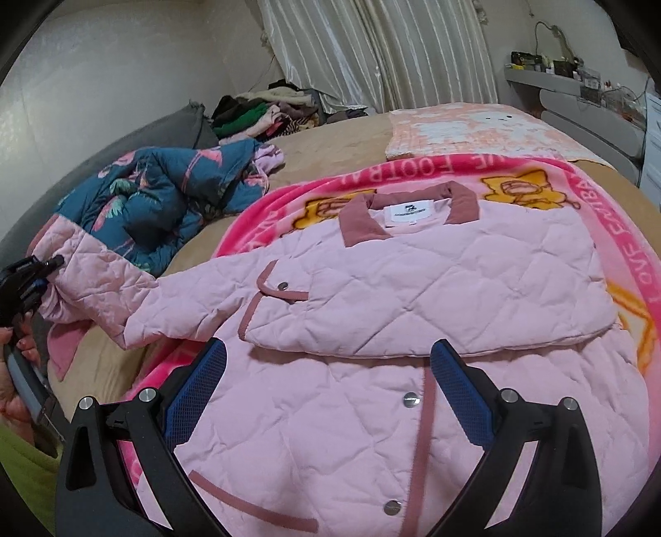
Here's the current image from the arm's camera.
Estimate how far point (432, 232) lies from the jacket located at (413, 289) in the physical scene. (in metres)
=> The segment joining the jacket located at (413, 289) and point (432, 232) has a length of 0.100 m.
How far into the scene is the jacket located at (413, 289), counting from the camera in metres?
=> From the viewpoint of this photo, the jacket located at (413, 289) is 0.241 m away.
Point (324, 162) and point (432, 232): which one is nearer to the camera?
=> For point (324, 162) versus point (432, 232), closer to the camera is point (432, 232).
